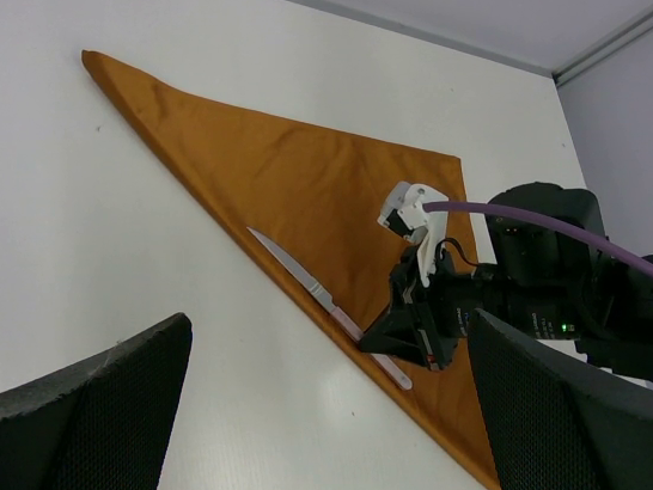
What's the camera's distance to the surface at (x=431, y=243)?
14.9 in
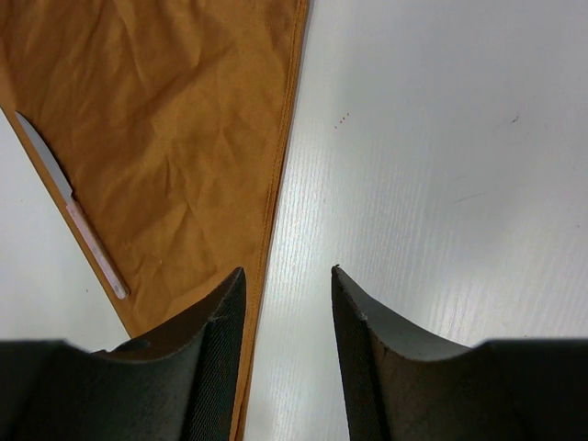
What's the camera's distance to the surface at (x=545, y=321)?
8.9 in
